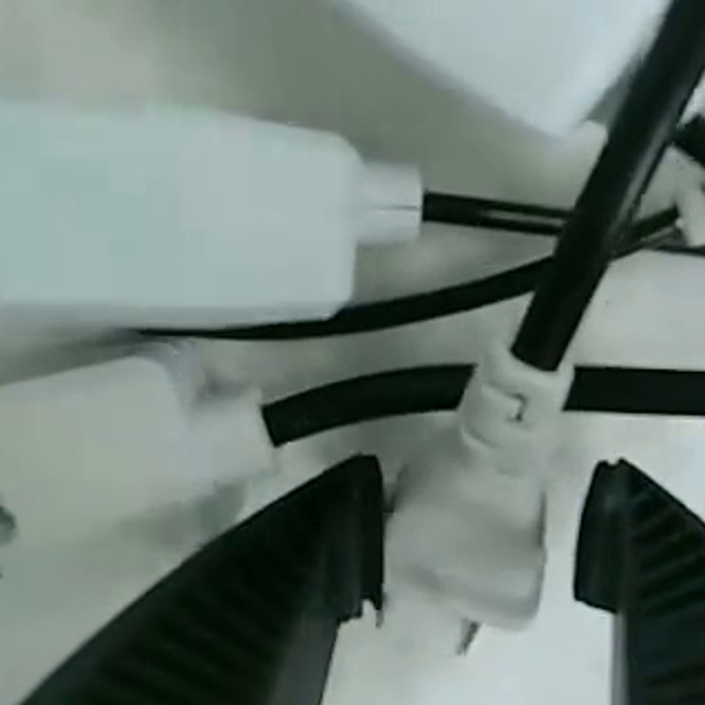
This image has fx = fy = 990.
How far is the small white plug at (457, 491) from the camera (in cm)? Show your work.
True size ≈ 1.9 cm
Edge pixels: (397, 483), (546, 503)
Size in pixels = √((546 - 397)² + (503 - 483)²) = 150 px
Depth = focal length · true size / size in pixels = 990 · 1.9 / 150 = 12.5 cm
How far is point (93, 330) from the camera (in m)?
0.13
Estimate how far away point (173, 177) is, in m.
0.10
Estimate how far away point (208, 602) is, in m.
0.10
